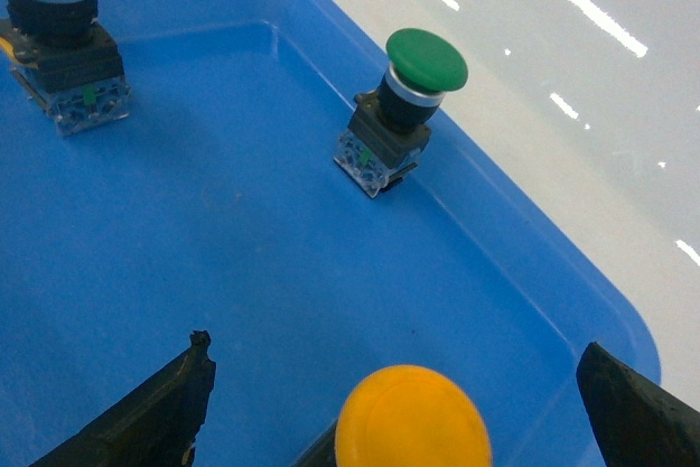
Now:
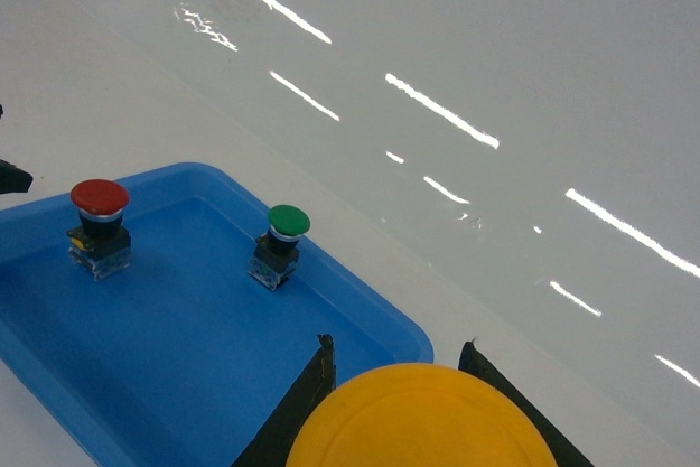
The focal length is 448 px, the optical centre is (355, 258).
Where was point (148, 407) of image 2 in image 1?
[100, 403]
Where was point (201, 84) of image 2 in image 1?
out of view
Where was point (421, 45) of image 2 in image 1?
out of view
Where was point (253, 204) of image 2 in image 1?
[356, 41]
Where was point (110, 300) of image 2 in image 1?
[78, 175]
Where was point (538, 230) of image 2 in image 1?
out of view
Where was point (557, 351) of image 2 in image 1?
out of view
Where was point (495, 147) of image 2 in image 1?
out of view
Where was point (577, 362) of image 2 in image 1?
out of view
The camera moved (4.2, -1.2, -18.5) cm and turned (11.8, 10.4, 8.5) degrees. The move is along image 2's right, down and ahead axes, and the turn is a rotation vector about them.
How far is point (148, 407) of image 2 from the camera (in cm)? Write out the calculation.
Match in image 1: (100, 403)
Lens distortion: small
Corrected for the turn = (100, 403) rotated by (-11.8, -10.4, -8.5) degrees = (-21, 599)
Disparity in y = 599 − 407 = 192 px
Pixels from centre = 599 − 258 = 341 px
Depth = (focal length × move down − pixels from centre × move ahead) ÷ disparity = (448 × (-1.2) − 341 × (-18.5)) ÷ 192 = (-537.6 − (-6308.5)) ÷ 192 = 5770.9 ÷ 192 = 30.1 cm
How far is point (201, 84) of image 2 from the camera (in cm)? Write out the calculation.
Match in image 1: out of view, so can't triangulate
Depth by eye ≈ 66.4 cm
